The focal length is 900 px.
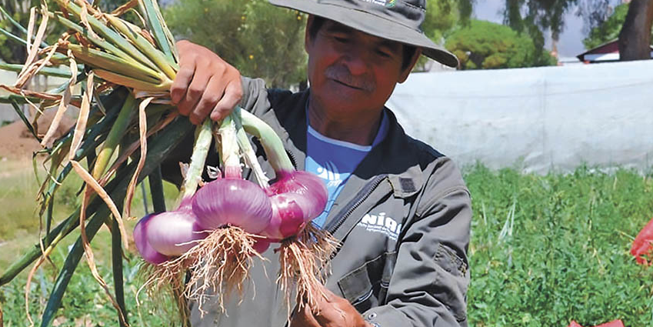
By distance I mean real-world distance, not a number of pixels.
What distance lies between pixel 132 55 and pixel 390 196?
591 mm

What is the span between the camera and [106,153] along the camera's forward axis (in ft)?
5.34

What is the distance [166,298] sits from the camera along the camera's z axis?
1.73m

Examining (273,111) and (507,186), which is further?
(507,186)

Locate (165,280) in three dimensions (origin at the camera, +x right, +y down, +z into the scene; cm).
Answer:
(-29, 21, 164)

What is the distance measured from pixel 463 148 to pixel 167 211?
12.2 m

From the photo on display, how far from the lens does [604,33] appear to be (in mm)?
23318

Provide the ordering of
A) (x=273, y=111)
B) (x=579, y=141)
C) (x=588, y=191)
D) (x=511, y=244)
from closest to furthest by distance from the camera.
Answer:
(x=273, y=111), (x=511, y=244), (x=588, y=191), (x=579, y=141)

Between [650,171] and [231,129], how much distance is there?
11.1 metres

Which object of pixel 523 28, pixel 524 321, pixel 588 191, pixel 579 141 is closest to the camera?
pixel 524 321

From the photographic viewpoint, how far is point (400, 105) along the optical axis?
548 inches

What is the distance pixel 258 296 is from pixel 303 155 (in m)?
0.32

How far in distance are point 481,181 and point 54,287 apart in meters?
7.58

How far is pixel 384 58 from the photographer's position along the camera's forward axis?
6.17 ft

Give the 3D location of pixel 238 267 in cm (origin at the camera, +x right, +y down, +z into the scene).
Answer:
(-16, 19, 161)

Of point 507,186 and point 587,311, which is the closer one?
point 587,311

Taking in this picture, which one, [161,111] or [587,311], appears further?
[587,311]

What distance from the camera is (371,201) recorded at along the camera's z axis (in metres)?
1.83

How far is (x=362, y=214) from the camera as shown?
1824mm

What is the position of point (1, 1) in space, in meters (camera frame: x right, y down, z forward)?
(-9.25, -4.63, 25.53)

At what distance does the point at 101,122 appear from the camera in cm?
168

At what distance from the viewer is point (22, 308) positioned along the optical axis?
4339 millimetres

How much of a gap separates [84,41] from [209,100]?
26 cm
